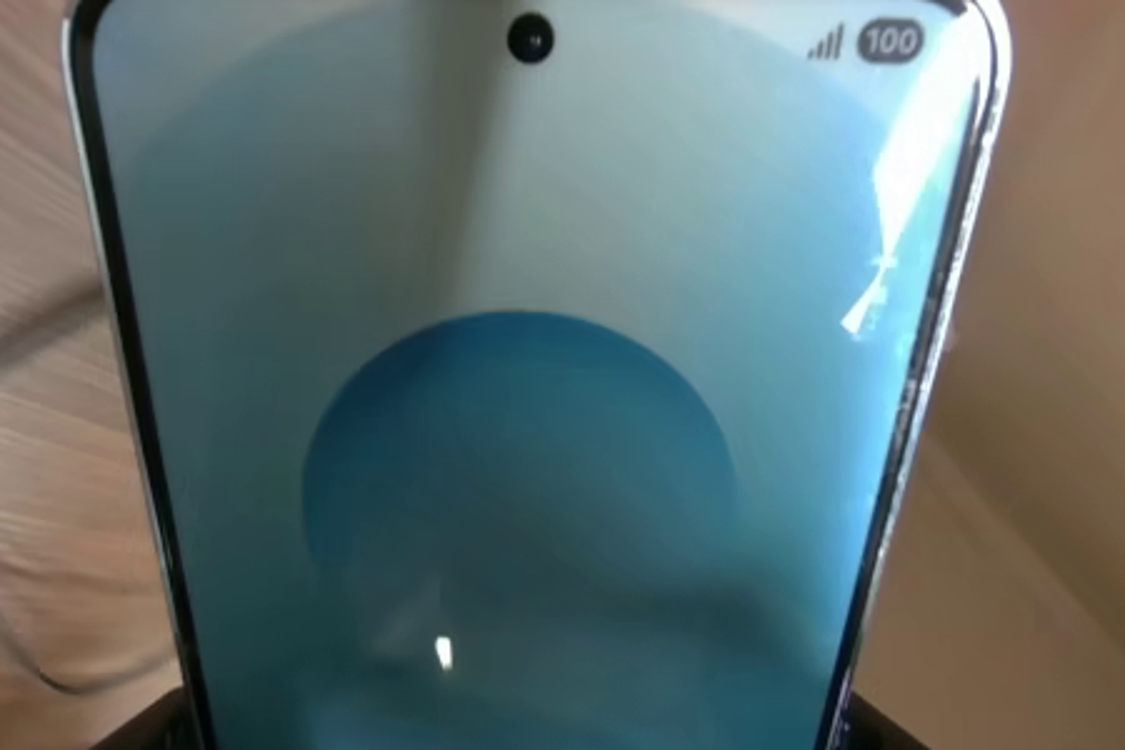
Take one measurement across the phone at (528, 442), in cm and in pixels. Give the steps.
Actual span: about 7.0 cm
Endpoints: (141, 442), (911, 442)
Span in pixels = 911 - 141 = 770 px
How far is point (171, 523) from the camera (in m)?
0.078
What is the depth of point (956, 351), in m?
0.783
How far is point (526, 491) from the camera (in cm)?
7.6
